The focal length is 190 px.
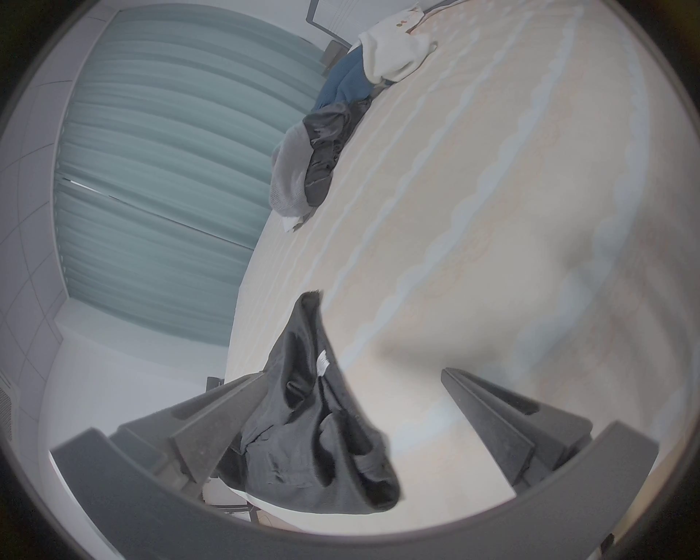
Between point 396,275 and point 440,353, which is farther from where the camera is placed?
point 396,275

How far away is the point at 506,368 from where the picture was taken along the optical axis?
0.064 metres

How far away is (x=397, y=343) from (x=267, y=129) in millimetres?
1611

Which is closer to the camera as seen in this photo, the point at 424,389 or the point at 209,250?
the point at 424,389

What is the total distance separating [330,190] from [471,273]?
29.0 centimetres

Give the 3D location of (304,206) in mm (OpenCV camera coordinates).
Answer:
(-83, -136, 330)

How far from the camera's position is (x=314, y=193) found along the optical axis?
32.2 cm

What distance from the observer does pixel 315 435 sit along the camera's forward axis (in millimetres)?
128

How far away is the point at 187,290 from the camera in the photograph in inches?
62.83

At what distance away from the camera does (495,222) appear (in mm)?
86

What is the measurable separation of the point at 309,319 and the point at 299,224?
0.269 metres

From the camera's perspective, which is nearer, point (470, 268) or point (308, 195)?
point (470, 268)

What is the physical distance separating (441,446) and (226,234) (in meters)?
1.836

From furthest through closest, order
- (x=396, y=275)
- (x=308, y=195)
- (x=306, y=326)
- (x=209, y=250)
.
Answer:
(x=209, y=250), (x=308, y=195), (x=306, y=326), (x=396, y=275)

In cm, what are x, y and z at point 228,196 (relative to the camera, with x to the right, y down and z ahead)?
(-96.8, -66.4, 127.3)

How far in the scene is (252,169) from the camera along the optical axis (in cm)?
121.7

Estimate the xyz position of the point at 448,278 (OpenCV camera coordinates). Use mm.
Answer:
(58, -1, 103)

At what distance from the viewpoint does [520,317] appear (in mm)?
66

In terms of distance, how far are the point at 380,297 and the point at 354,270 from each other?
0.049 meters

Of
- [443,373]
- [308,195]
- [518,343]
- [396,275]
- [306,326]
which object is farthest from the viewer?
[308,195]

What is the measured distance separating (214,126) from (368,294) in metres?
1.667

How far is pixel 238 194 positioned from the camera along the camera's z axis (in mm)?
1291

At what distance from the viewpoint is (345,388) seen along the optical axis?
0.144m
